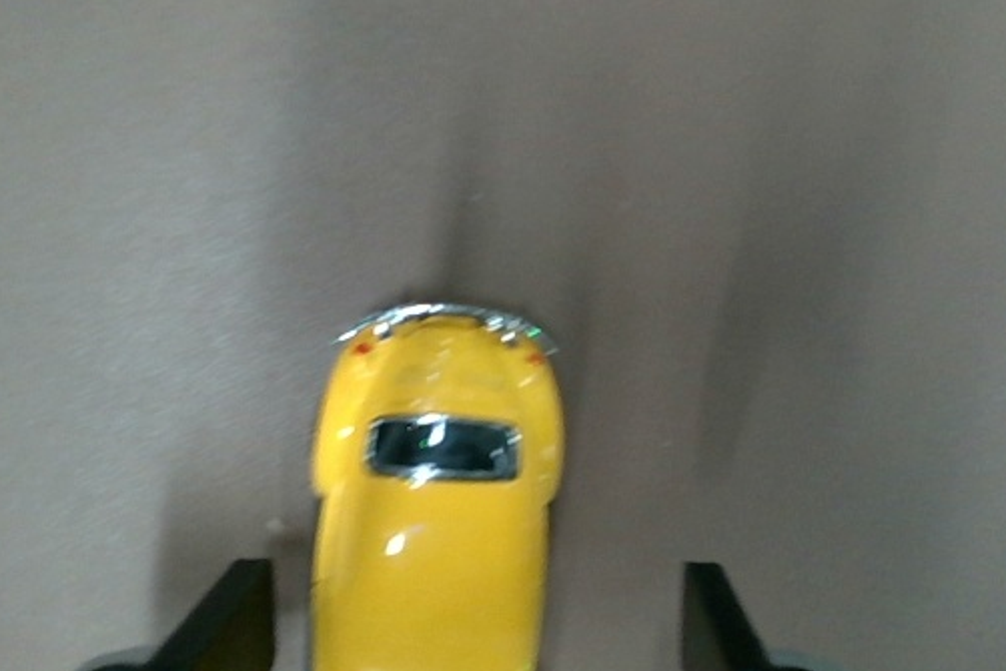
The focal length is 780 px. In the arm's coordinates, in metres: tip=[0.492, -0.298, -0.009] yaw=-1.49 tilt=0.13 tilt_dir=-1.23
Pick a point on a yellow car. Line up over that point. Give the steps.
Yellow car: at (427, 573)
Spot straight below the gripper: (480, 586)
Error right in the picture: about -0.011 m
Error up in the picture: about 0.019 m
Picture right, in the arm's axes = (cos(yaw), sin(yaw)) = (cos(-1.49), sin(-1.49)) = (0.081, -0.997)
Picture up, in the arm's axes = (-sin(yaw), cos(yaw)) = (0.997, 0.081)
Move = error right * picture right + error up * picture up = -0.011 * (0.081, -0.997) + 0.019 * (0.997, 0.081) = (0.018, 0.013) m
Goal = tip + move = (0.492, -0.298) + (0.018, 0.013) = (0.510, -0.285) m
Distance to move = sqrt(0.018^2 + 0.013^2) = 0.022 m
Lined up to begin with (within 0.02 m)? 0.022 >= 0.02, so no
